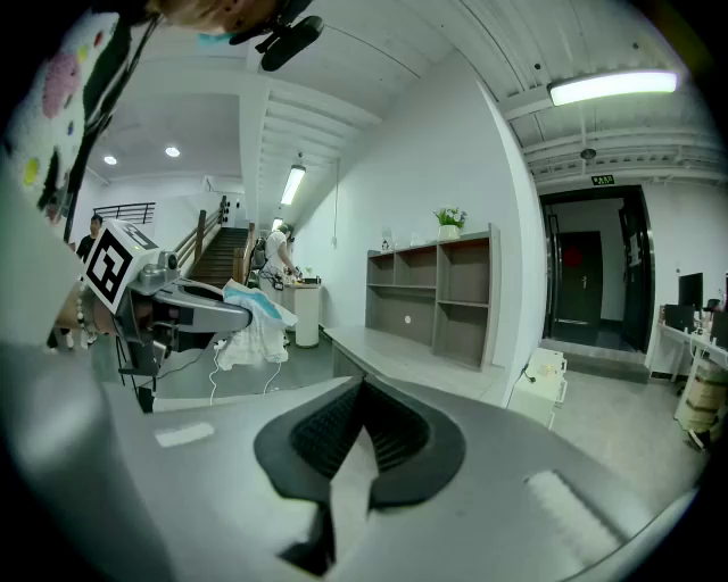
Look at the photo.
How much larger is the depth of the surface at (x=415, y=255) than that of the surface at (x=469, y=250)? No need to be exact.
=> 0.3 metres
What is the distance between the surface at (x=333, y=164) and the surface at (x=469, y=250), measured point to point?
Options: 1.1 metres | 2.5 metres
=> 2.5 metres
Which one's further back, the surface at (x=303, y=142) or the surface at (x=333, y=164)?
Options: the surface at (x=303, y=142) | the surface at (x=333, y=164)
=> the surface at (x=333, y=164)
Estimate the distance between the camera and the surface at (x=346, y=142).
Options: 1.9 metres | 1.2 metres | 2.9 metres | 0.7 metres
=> 1.9 metres
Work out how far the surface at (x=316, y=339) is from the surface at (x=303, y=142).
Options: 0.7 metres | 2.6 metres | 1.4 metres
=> 2.6 metres
